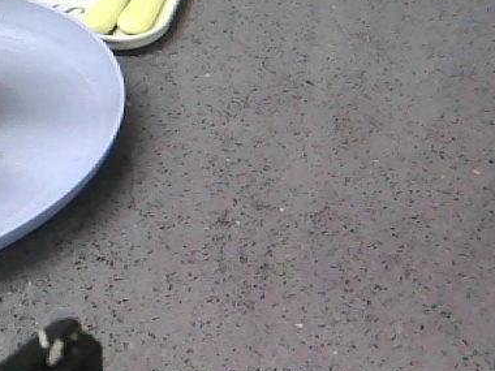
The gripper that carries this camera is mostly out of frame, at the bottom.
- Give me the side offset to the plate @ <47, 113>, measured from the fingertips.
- Close to 14.2 cm to the left.
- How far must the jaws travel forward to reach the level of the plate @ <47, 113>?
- About 26.8 cm, forward only.
